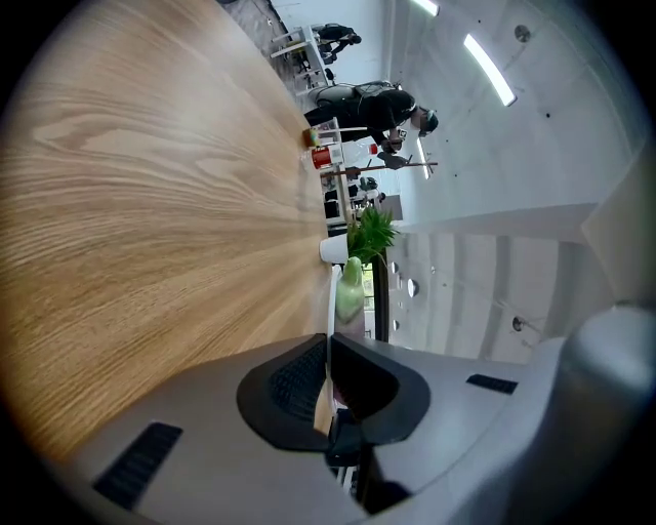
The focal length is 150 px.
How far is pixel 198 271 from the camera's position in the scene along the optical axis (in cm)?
11.6

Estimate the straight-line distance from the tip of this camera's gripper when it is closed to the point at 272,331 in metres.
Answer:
0.148

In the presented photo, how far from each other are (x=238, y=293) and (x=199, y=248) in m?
0.068

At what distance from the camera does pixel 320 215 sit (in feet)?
1.827

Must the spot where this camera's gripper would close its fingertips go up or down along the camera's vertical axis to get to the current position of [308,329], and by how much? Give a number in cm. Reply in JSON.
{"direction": "down", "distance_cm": 10.8}

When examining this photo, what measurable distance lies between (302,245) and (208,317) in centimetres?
27.6

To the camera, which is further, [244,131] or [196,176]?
[244,131]

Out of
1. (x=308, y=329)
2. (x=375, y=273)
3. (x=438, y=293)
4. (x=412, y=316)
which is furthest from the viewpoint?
(x=412, y=316)

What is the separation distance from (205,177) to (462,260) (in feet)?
15.749

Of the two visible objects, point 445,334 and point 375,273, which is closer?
point 375,273

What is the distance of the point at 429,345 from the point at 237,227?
273.43 inches

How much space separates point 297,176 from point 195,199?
306 mm

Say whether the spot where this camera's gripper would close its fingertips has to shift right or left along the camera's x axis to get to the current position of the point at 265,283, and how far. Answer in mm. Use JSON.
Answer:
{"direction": "left", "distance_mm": 99}

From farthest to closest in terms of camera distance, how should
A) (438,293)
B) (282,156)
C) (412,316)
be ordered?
1. (412,316)
2. (438,293)
3. (282,156)

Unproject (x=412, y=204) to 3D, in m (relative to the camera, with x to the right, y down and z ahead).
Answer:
(2.722, -1.790, 4.438)

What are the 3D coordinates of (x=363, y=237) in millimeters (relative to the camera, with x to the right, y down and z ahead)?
(106, -68, 448)

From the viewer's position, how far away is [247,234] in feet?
0.614

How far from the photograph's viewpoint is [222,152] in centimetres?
13.9

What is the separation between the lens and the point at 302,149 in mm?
415

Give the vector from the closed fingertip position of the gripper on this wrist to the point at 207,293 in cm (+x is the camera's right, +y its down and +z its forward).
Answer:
(-12.1, -2.2, 1.3)

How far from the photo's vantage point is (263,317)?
0.663 feet

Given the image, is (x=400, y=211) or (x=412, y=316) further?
(x=412, y=316)

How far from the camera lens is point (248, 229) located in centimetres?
19.0

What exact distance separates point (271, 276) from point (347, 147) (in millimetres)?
381

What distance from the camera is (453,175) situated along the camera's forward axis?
10.087ft

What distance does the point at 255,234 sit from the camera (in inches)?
8.03

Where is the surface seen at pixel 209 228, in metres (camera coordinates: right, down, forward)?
(-0.117, -0.032, 0.130)
